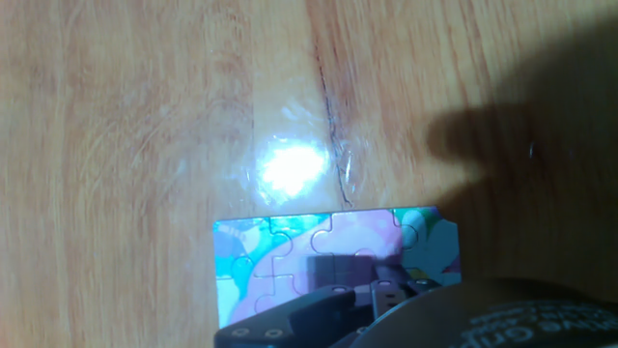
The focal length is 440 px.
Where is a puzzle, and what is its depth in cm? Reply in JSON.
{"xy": [284, 255], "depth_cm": 21.9}
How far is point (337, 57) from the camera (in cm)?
21.6
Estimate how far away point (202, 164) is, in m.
0.22
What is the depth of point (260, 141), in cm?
22.1
